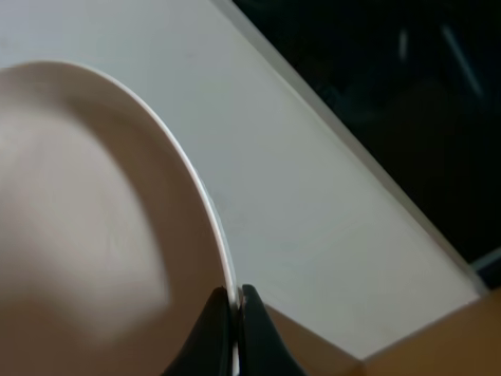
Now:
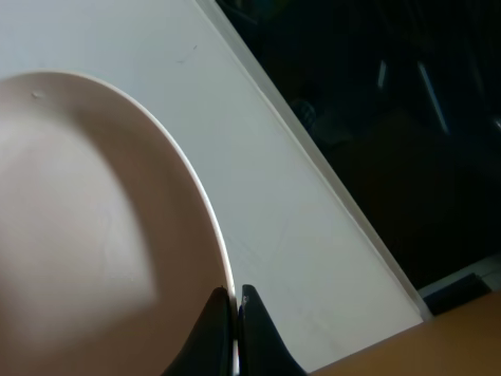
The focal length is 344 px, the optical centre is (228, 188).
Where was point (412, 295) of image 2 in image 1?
[464, 269]
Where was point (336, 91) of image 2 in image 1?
[357, 66]
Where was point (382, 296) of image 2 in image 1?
[430, 274]
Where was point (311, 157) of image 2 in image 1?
[339, 138]
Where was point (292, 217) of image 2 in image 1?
[326, 202]
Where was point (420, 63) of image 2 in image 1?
[444, 27]
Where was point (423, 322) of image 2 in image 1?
[478, 298]
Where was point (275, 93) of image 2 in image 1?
[294, 77]
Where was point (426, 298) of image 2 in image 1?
[480, 271]
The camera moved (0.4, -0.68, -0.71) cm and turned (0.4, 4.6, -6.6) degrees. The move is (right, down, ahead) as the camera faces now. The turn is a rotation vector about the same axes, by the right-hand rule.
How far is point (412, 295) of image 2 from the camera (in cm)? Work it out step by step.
In image 1: (464, 269)
Lens distortion: small
Corrected for the turn = (464, 269) rotated by (-0.4, -4.6, 6.6) degrees = (416, 291)
Parallax in x = 416 - 412 = 4 px, too small to triangulate
Estimated depth ≈ 87.3 cm
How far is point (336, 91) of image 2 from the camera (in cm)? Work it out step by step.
In image 1: (357, 66)
Lens distortion: small
Corrected for the turn = (357, 66) rotated by (-0.4, -4.6, 6.6) degrees = (339, 86)
Parallax in y = 86 - 91 = -5 px, too small to triangulate
Estimated depth ≈ 61.3 cm
